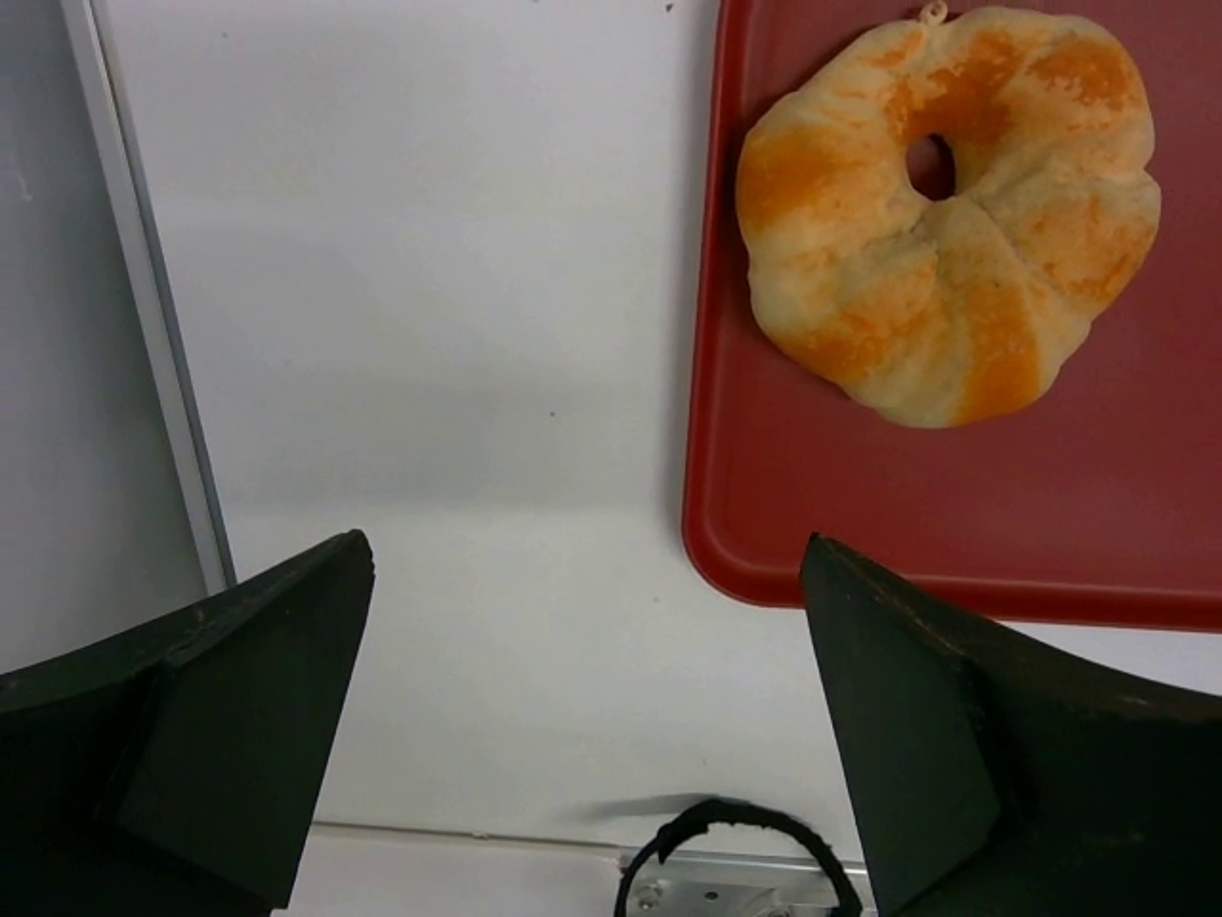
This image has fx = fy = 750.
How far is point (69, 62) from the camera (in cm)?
24.1
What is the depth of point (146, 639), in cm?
9.1
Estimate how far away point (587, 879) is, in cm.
35.7
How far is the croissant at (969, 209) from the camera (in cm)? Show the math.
Real span ≈ 10.2 cm
Edge pixels: (804, 85), (1103, 310)
Apparent span = sqrt((1103 - 804)^2 + (310 - 85)^2) = 374 px
Depth = focal length * real span / apparent span = 750 * 10.2 / 374 = 20.5 cm
